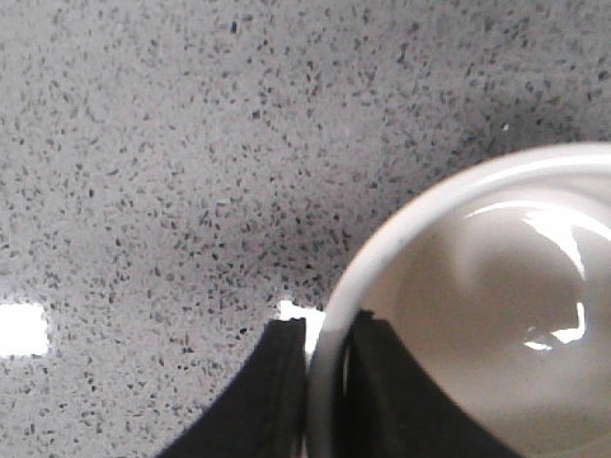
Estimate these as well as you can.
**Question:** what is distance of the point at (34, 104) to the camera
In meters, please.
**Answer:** The point at (34, 104) sits about 0.218 meters away.

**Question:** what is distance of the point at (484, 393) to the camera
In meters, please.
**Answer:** The point at (484, 393) sits about 0.179 meters away.

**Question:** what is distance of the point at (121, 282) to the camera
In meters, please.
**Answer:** The point at (121, 282) sits about 0.214 meters away.

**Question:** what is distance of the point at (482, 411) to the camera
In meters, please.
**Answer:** The point at (482, 411) sits about 0.178 meters away.

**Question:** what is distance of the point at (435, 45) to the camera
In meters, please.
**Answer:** The point at (435, 45) sits about 0.186 meters away.

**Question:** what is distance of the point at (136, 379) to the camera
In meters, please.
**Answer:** The point at (136, 379) sits about 0.215 meters away.

